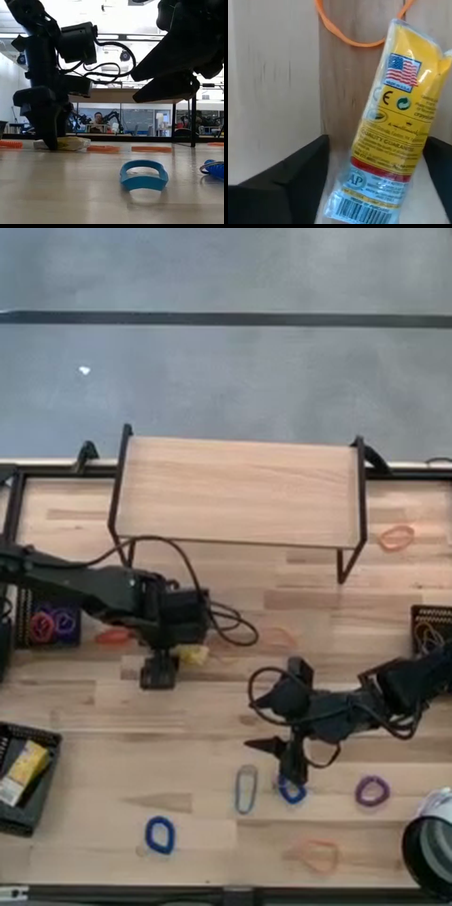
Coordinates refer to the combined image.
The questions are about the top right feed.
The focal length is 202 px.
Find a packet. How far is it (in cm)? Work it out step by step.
Position in the image: (398, 118)
Endpoints: (361, 116), (426, 139)
Size in pixels = √((426 - 361)² + (139 - 116)²) = 69 px
Physical size ≈ 3.1 cm
Depth = focal length × physical size / size in pixels = 202 × 3.1 / 69 = 9.1 cm
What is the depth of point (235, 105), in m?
0.109
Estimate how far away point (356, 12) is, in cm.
10.0
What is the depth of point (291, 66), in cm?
10.5
